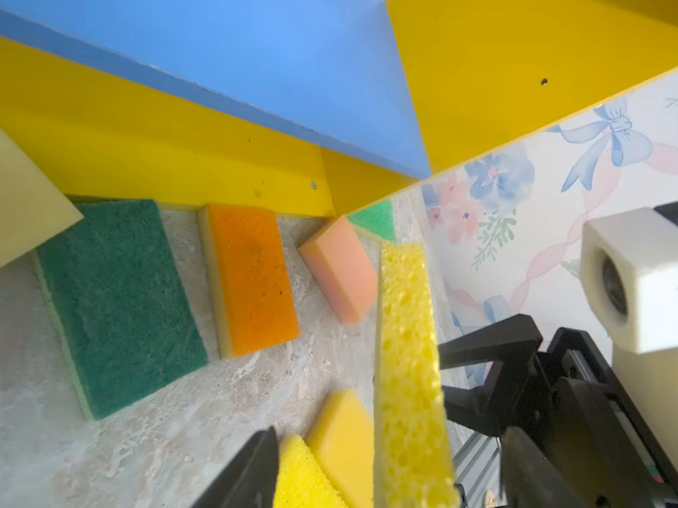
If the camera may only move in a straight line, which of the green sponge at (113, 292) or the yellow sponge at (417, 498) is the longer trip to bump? the green sponge
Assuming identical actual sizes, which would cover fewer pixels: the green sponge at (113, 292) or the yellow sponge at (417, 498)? the green sponge
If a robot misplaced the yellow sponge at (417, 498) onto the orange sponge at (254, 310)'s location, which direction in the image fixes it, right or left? right
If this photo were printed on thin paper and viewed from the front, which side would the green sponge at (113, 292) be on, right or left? left
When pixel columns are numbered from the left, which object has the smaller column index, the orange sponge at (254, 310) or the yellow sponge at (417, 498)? the orange sponge
